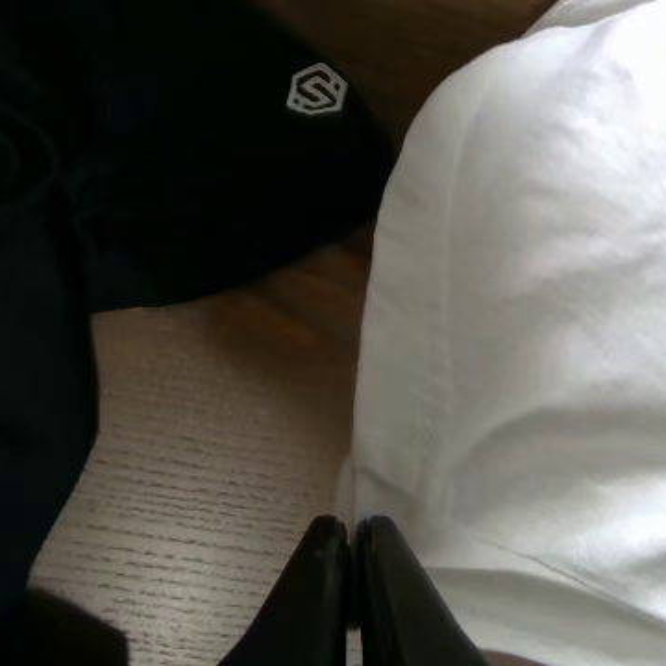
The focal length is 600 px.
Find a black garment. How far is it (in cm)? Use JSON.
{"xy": [43, 163], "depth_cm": 16.4}
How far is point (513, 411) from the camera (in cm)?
19.5
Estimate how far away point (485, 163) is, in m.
0.192
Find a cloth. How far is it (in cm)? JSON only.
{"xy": [648, 419], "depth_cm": 20.1}
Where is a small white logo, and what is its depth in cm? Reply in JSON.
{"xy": [319, 86], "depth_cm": 18.8}
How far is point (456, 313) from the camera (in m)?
0.195
